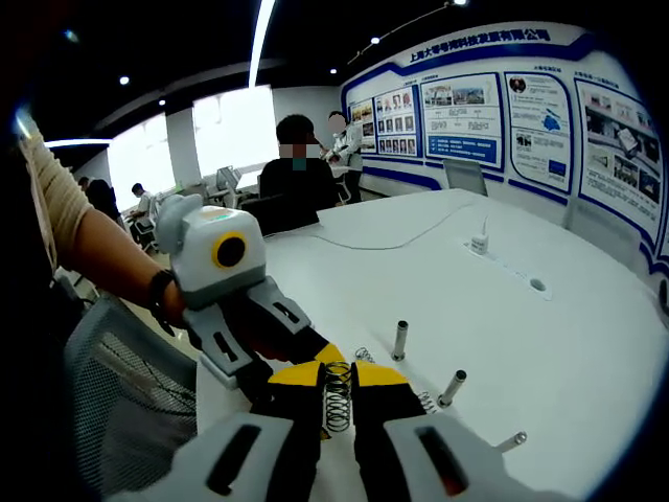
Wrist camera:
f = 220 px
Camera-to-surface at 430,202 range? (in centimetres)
approx. 81.0 centimeters
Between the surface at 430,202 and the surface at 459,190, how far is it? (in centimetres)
approx. 35.8 centimeters
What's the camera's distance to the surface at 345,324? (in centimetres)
approx. 30.4 centimeters
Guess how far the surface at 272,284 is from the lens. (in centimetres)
approx. 18.9 centimeters
